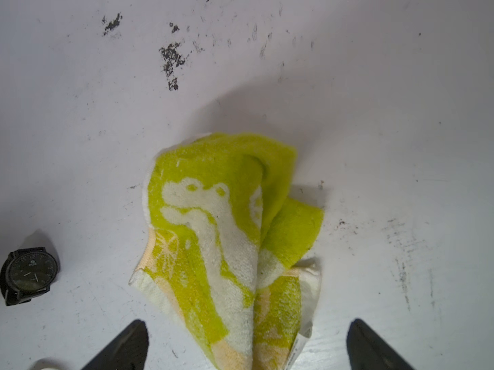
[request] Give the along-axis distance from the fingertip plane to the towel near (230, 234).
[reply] 6 centimetres
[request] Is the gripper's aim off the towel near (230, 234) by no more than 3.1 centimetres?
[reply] Yes
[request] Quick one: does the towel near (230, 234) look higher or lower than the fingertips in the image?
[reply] Higher
